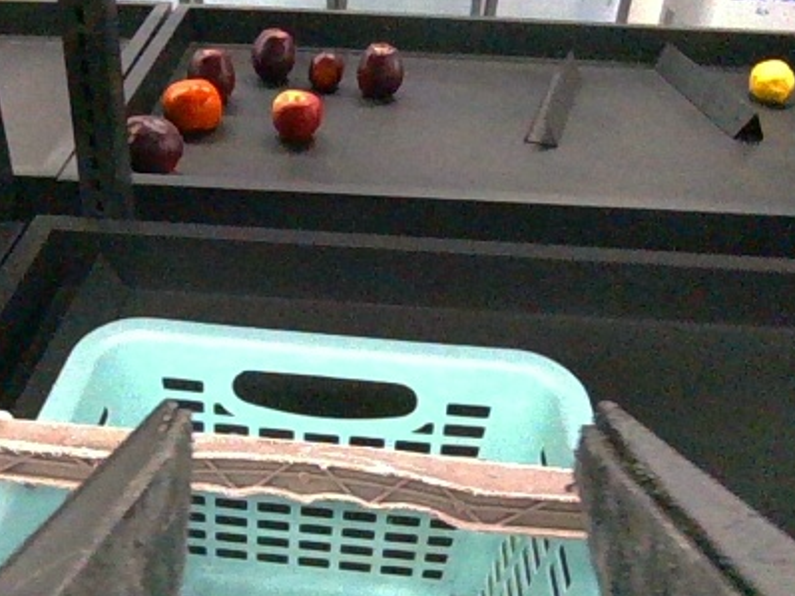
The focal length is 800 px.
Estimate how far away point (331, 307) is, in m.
0.822
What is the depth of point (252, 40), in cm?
157.6
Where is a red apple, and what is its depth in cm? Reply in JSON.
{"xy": [295, 108], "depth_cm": 119.5}
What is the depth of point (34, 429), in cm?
24.8
